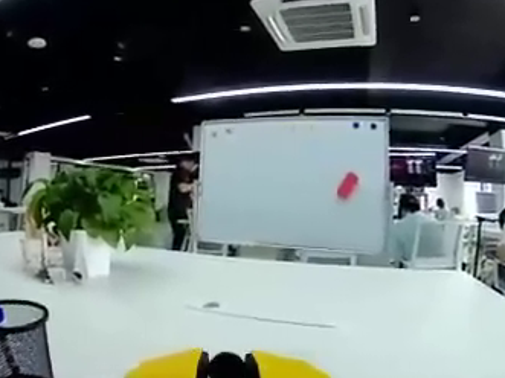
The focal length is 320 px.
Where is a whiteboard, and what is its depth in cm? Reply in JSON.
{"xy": [273, 171], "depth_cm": 145.0}
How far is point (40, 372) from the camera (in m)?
0.252
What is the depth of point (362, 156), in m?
1.275
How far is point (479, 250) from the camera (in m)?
2.453
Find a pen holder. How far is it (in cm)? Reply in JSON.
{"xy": [29, 369], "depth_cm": 23.9}
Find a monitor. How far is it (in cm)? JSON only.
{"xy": [487, 163], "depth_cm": 234.5}
